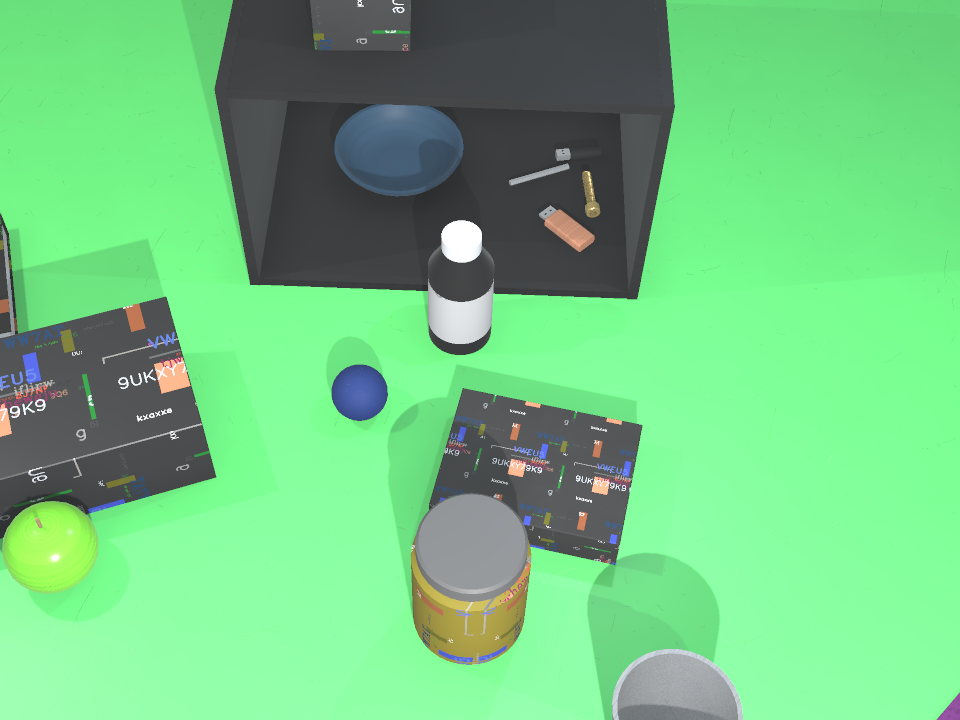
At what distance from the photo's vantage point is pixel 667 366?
1.054m

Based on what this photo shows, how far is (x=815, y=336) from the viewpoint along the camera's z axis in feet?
3.529

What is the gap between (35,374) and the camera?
94.6 cm

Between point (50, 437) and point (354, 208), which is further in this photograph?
point (354, 208)

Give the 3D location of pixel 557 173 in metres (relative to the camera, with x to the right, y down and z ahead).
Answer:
(0.068, -0.163, 1.163)

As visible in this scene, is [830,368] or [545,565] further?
[830,368]

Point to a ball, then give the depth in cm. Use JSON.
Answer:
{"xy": [359, 392], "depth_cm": 98.5}

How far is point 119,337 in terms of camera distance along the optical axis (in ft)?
3.171

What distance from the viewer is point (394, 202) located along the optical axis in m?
1.138

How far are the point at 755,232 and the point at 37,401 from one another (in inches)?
23.69

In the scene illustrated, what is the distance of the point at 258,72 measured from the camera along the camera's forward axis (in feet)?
3.049

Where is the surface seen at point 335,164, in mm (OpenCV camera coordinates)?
(-127, -171, 1163)

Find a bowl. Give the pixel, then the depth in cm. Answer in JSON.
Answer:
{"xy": [398, 148], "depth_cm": 117.0}

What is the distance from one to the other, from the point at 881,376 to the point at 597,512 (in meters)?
0.279

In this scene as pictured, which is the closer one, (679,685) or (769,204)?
(679,685)

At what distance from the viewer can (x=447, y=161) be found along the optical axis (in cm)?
115.4

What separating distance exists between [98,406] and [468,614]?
306 mm

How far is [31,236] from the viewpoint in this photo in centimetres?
111.7

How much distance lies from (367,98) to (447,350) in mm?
225
